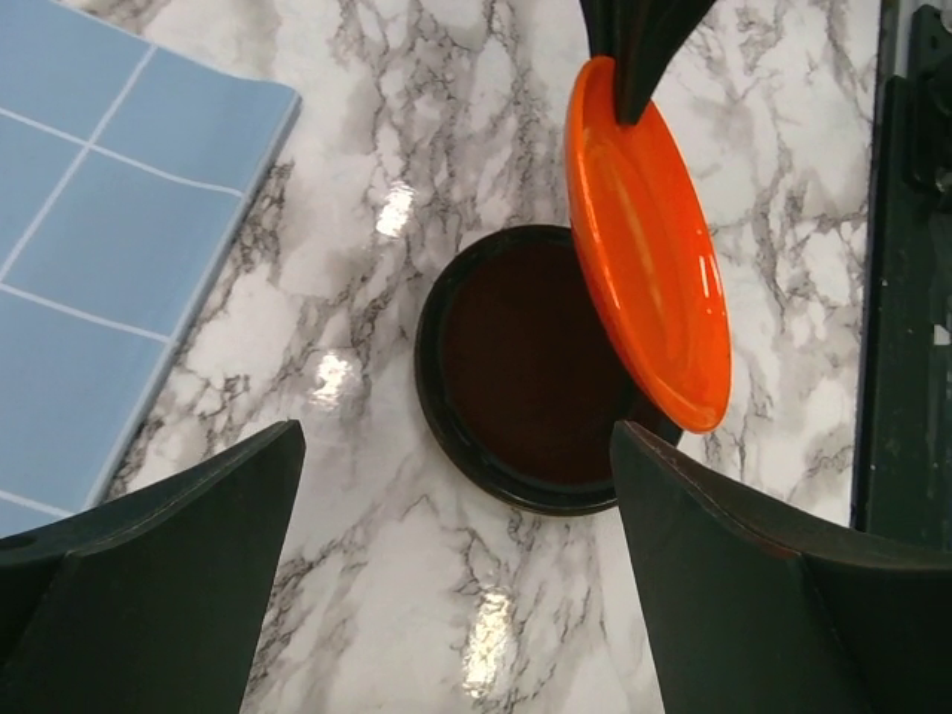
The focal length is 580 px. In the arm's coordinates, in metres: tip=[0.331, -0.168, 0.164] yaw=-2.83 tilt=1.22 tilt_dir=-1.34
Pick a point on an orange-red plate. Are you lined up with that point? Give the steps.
Orange-red plate: pixel (647, 252)
Spot straight below the gripper: (400, 498)
Offset right in the image: about 0.095 m
Offset up in the image: about 0.098 m
Image right, in the arm's axes = (cos(yaw), sin(yaw)) = (cos(-2.83), sin(-2.83)) = (-0.952, -0.307)
Image up, in the arm's axes = (-sin(yaw), cos(yaw)) = (0.307, -0.952)
Move = offset right * image right + offset up * image up = 0.095 * (-0.952, -0.307) + 0.098 * (0.307, -0.952) = (-0.060, -0.122) m
New position = tip + move = (0.331, -0.168) + (-0.060, -0.122) = (0.271, -0.290) m
Distance to move = sqrt((-0.060)^2 + (-0.122)^2) = 0.136 m
Lined up (within 0.02 m)? 0.136 >= 0.02, so no
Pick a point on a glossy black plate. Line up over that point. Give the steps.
Glossy black plate: pixel (521, 372)
Spot straight below the gripper: (400, 498)
Offset right in the image: about 0.058 m
Offset up in the image: about 0.064 m
Image right, in the arm's axes = (cos(yaw), sin(yaw)) = (cos(-2.83), sin(-2.83)) = (-0.952, -0.307)
Image up, in the arm's axes = (-sin(yaw), cos(yaw)) = (0.307, -0.952)
Move = offset right * image right + offset up * image up = 0.058 * (-0.952, -0.307) + 0.064 * (0.307, -0.952) = (-0.036, -0.079) m
New position = tip + move = (0.331, -0.168) + (-0.036, -0.079) = (0.295, -0.247) m
Distance to move = sqrt((-0.036)^2 + (-0.079)^2) = 0.087 m
Lined up already (within 0.02 m)? 0.087 >= 0.02, so no
